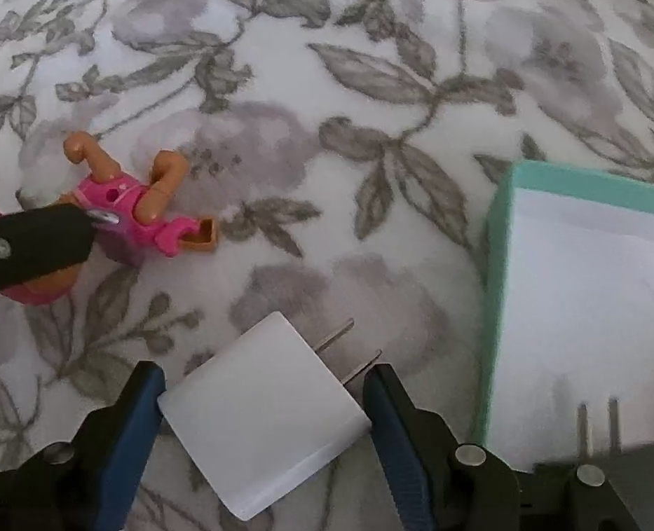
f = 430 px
distance from the spot at (362,109) to the spot at (440,291) (cm)? Tell me briefly. Answer: Around 7.7 centimetres, point to point.
What depth would a depth sensor at the camera report for the spot at (113,21) (cm)? Tell me briefly. Answer: Maybe 19.3 centimetres.
How far away does the spot at (362,109) sit from the point where this was shot (cm)? Tell me briefly. Answer: 16.2 centimetres from the camera.
How far does the spot at (68,304) lie from the point of view of this shot (cm)? Tell me briefly. Answer: Roughly 14.0 centimetres from the viewpoint.
Which one is less deep in the scene, the spot at (519,454) or the spot at (440,291)? Tell me briefly. Answer: The spot at (519,454) is closer.
What is the distance between the camera and the spot at (603,421) (cm)? Tell me briefly. Answer: I'd say 11.3 centimetres.
Give the depth of the spot at (484,99) relative to the camera. Answer in cm. Tell me briefly. Answer: Around 16.1 centimetres.
